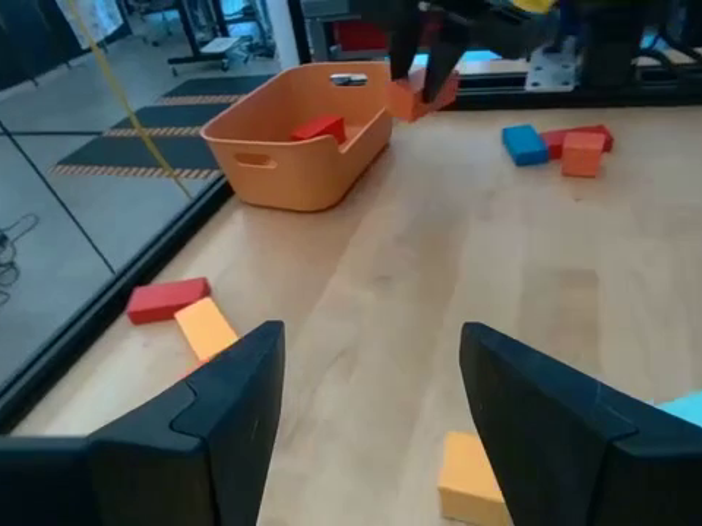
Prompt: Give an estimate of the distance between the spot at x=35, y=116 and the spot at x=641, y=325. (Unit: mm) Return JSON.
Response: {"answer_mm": 4602}

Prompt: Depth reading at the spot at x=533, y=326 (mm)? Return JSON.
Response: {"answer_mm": 307}

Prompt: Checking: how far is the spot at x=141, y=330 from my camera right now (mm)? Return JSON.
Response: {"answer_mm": 358}

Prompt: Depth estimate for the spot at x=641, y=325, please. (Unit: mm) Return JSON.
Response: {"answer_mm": 295}

